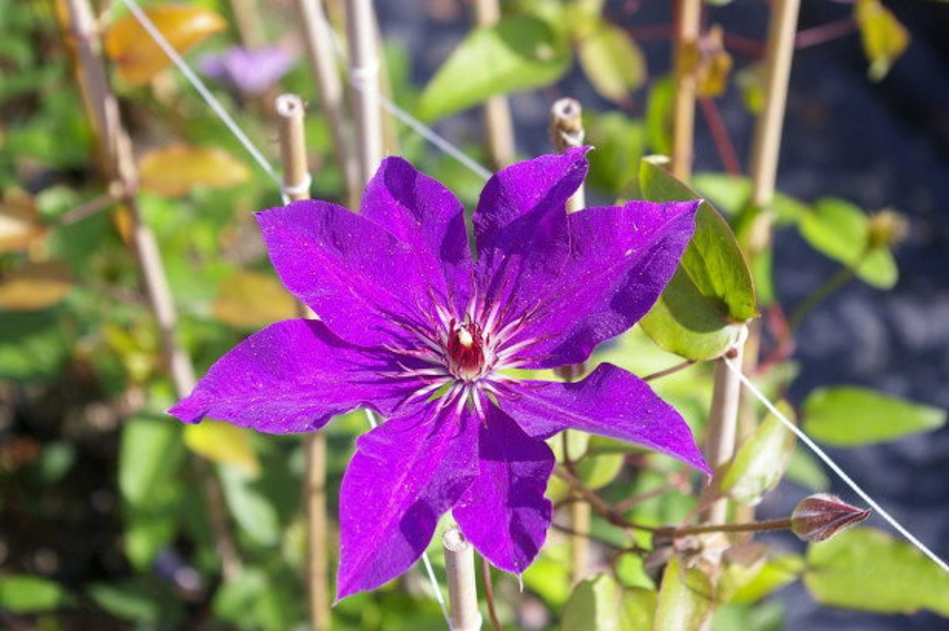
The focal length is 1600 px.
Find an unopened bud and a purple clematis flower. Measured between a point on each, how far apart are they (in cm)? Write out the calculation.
Unopened bud: at (824, 517), depth: about 39.7 cm
Purple clematis flower: at (454, 354), depth: about 41.6 cm
Difference across the image: about 10.0 cm
Depth difference = 41.6 - 39.7 = 1.9 cm
Total distance = sqrt(difference across the image^2 + depth difference^2) = sqrt(10.0^2 + 1.9^2) = 10.2 cm
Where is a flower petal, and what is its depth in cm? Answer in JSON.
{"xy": [292, 381], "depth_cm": 39.6}
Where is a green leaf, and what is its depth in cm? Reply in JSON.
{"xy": [699, 280], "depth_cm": 42.1}
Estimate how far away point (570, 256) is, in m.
0.408
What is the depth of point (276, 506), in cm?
73.9
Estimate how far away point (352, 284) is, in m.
0.411
